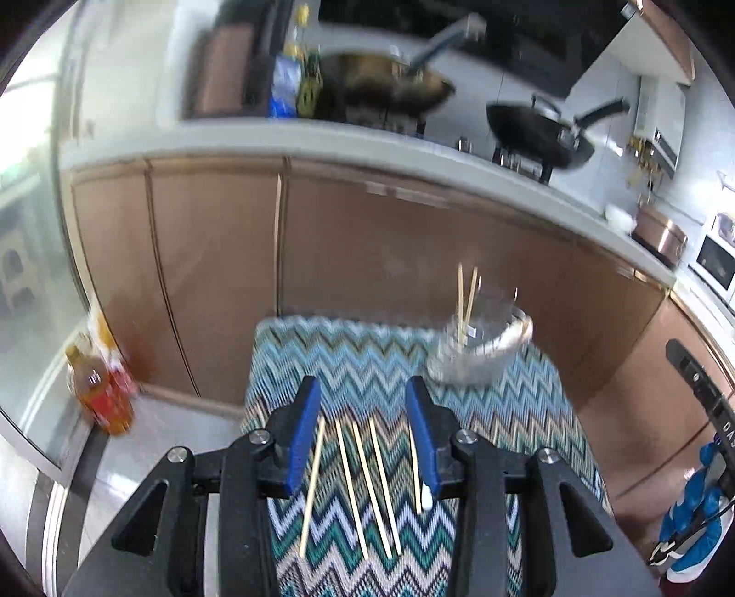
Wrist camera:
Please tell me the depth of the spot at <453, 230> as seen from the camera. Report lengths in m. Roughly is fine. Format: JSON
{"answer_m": 0.43}
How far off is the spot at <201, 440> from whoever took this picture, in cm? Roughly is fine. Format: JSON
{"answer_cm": 69}
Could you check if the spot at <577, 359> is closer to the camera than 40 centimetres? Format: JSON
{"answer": false}
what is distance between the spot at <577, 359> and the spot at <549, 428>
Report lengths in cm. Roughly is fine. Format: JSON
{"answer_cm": 42}
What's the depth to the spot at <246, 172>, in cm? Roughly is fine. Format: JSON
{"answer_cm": 36}
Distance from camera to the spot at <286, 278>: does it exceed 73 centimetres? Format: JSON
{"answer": false}
